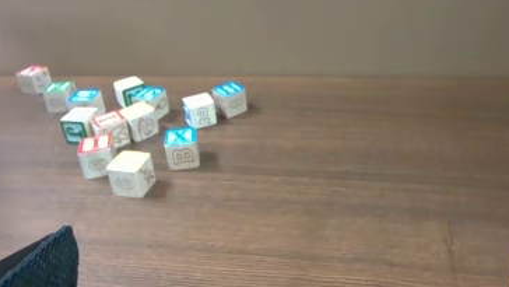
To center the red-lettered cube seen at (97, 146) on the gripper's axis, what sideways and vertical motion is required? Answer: 19.6 cm to the left, then 16.1 cm down.
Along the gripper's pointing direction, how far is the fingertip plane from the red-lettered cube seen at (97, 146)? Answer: 30.4 cm.
